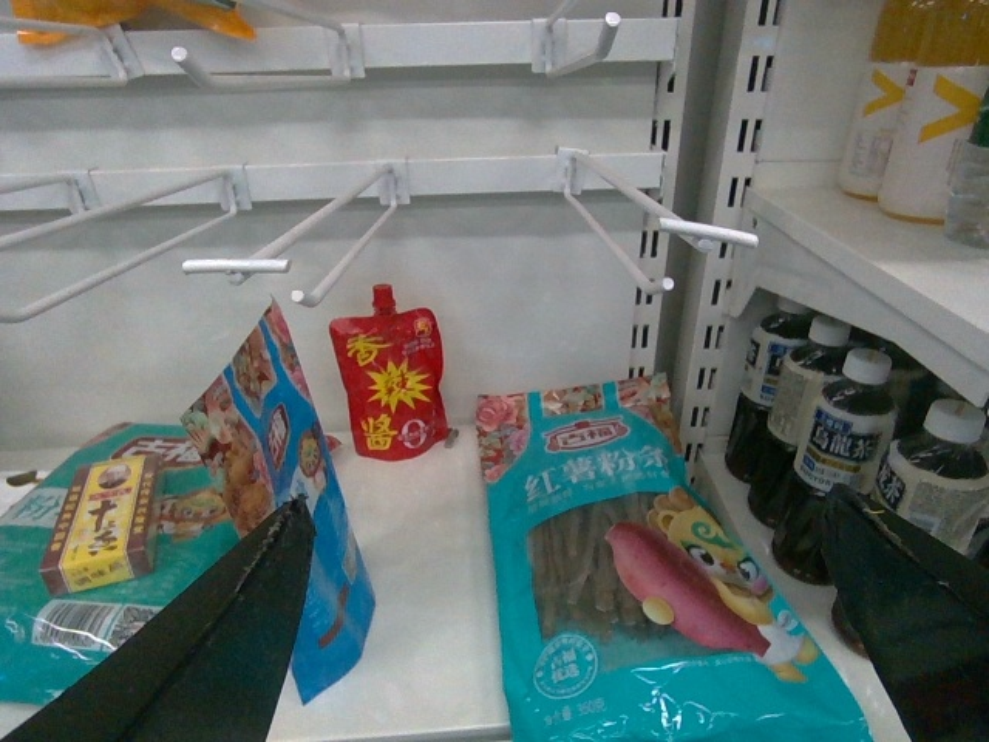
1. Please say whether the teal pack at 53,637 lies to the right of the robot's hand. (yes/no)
no
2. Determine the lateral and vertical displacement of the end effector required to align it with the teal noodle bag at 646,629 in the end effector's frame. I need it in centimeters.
right: 8.0 cm, down: 25.8 cm
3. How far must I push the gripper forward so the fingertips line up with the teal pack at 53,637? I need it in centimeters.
17.2 cm
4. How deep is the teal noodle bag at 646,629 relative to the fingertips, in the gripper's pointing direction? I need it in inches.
7.0 in
